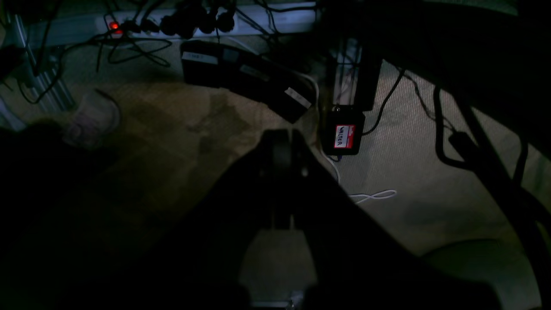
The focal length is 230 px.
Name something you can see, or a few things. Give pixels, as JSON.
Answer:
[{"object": "white power strip", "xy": [258, 20]}]

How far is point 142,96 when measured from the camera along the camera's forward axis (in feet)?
0.906

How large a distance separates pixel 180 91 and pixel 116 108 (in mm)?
87

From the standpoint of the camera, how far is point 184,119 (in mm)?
292

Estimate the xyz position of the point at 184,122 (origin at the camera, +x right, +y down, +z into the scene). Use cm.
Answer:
(-11.9, -4.4, 29.3)

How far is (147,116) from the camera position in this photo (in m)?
0.289

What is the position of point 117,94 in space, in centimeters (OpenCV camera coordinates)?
(-19.3, -7.5, 27.5)

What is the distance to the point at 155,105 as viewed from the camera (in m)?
0.282

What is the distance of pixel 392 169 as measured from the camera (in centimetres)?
33.2

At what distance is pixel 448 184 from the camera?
33.9 centimetres

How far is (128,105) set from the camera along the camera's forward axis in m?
0.282

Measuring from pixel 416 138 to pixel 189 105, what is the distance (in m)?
0.293

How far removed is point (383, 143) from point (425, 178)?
0.290ft

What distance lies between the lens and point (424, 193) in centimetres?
34.7

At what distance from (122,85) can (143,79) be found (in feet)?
0.093
